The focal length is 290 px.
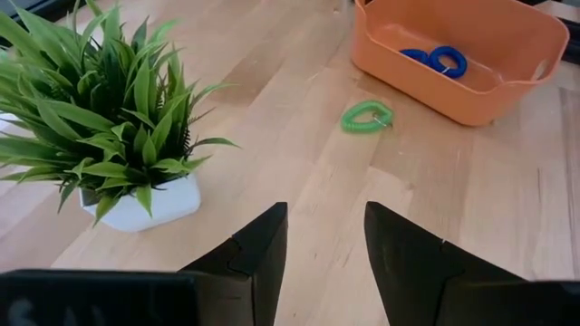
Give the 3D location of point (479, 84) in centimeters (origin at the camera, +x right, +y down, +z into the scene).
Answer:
(23.3, -10.2, 36.2)

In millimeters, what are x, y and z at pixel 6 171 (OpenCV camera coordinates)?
(-249, 5, 254)

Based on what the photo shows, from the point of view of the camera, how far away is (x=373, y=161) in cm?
28.9

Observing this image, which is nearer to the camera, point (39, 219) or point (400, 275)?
point (400, 275)

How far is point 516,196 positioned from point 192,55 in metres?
0.380

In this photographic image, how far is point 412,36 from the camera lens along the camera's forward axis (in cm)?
40.5

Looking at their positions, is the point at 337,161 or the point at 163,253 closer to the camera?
the point at 163,253

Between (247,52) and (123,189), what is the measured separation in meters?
0.254

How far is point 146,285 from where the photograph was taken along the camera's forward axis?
3.5 cm

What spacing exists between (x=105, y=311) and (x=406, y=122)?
1.078ft

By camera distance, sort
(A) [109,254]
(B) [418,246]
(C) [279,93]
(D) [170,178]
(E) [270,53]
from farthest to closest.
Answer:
(E) [270,53], (C) [279,93], (A) [109,254], (D) [170,178], (B) [418,246]

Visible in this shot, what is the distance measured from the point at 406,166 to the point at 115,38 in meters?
0.255

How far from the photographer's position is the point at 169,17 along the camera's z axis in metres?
0.389

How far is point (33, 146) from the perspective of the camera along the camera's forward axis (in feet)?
0.439

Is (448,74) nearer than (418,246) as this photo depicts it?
No

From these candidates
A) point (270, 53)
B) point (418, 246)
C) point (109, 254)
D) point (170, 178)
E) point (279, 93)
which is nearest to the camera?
point (418, 246)

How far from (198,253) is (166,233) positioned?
0.032m

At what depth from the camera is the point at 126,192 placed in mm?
167

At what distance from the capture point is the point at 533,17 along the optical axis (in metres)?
0.324

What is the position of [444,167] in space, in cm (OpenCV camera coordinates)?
(15.2, 0.2, 29.2)

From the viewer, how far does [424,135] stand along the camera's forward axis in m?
0.314

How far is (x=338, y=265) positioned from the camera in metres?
0.231

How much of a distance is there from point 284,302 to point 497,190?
229 millimetres
